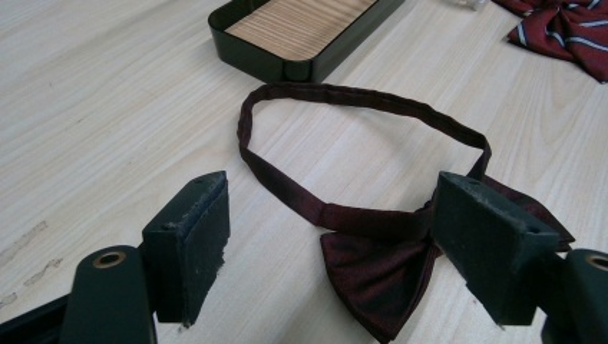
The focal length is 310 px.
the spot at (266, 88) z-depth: 22.7 cm
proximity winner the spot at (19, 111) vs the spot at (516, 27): the spot at (19, 111)
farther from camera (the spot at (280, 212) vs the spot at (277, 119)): the spot at (277, 119)
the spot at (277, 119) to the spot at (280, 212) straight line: 7.3 cm
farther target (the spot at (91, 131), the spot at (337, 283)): the spot at (91, 131)
